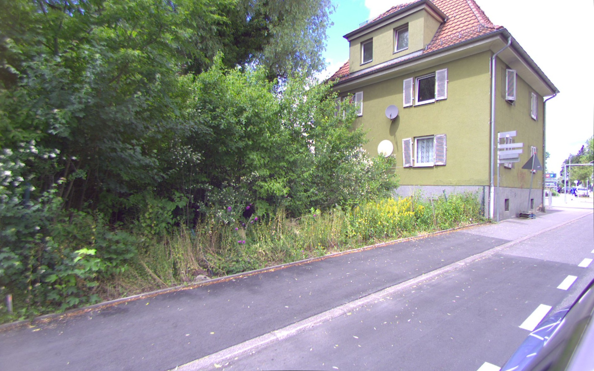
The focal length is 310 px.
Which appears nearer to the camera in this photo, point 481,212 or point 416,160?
point 481,212

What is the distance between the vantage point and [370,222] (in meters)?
7.59

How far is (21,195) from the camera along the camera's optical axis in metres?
3.60

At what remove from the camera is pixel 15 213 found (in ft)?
10.4

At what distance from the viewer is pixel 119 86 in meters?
3.66

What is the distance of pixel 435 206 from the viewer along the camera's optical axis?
34.6 feet

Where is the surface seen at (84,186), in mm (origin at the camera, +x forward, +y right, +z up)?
(5191, -3518, -70)

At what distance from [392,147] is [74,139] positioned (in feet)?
43.3

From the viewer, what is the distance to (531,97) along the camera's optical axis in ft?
51.1

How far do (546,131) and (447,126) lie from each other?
9.23 meters

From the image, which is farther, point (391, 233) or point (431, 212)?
point (431, 212)

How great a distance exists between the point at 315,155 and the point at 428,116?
772 centimetres

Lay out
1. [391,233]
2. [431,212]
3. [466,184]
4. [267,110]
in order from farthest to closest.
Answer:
1. [466,184]
2. [431,212]
3. [391,233]
4. [267,110]

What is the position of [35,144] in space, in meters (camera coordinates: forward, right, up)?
(3.58, -3.00, 0.42)

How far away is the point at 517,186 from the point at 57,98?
16745 millimetres

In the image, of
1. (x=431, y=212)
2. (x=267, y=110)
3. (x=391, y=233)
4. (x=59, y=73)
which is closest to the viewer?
(x=59, y=73)

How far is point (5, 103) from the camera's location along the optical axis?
3.46m

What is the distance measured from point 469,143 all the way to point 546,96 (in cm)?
960

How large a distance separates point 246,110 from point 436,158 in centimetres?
1011

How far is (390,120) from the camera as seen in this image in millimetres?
15223

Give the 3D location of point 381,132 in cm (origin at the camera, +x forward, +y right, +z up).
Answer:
(1557, 451, 241)

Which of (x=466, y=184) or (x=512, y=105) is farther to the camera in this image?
(x=512, y=105)

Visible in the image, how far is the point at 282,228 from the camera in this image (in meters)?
6.75
